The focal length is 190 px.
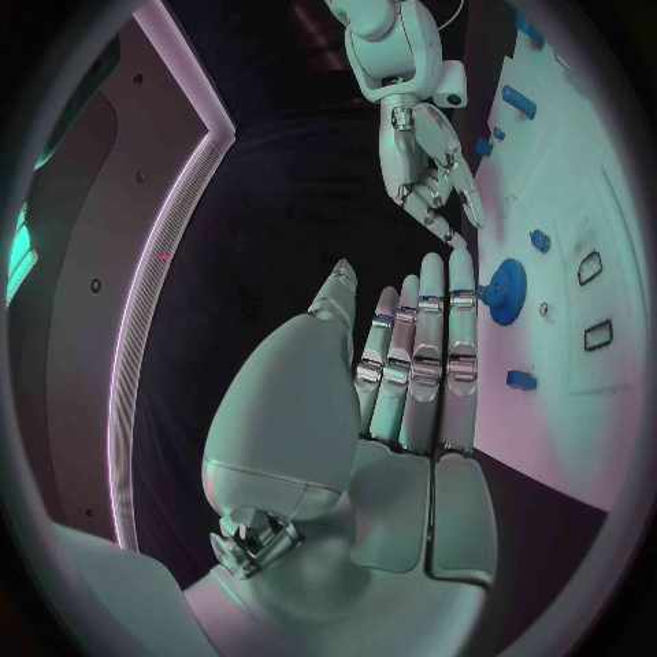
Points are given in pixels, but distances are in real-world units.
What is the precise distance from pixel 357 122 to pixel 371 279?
2.331 feet

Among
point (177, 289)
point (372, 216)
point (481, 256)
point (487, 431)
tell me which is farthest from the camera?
point (177, 289)

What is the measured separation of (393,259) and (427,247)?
0.425 ft

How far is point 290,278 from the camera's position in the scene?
642 mm

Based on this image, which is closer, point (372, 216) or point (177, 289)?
point (372, 216)

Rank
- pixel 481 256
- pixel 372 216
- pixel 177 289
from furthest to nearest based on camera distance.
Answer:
pixel 177 289 → pixel 372 216 → pixel 481 256

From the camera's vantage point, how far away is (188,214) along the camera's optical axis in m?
0.87

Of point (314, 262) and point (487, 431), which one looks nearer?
point (487, 431)

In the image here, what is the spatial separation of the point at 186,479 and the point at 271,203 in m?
1.10

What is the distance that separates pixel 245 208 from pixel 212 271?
282 millimetres

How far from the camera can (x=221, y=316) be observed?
2.262 feet

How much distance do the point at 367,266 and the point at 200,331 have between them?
28.61 inches

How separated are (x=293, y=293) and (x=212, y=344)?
39.2 cm

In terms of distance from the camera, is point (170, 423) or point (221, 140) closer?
point (170, 423)

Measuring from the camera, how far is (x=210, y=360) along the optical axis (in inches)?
26.45

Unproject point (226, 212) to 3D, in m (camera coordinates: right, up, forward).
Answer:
(-0.538, 0.477, 0.790)

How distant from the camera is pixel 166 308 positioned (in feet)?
2.63

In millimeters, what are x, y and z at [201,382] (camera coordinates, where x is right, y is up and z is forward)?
(-552, -178, 667)

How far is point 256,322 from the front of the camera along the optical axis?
647 millimetres

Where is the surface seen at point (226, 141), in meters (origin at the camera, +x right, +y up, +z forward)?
(-0.730, 1.040, 0.910)

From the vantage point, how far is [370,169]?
645 mm

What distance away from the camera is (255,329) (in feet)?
2.11

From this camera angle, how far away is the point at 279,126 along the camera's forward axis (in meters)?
0.83
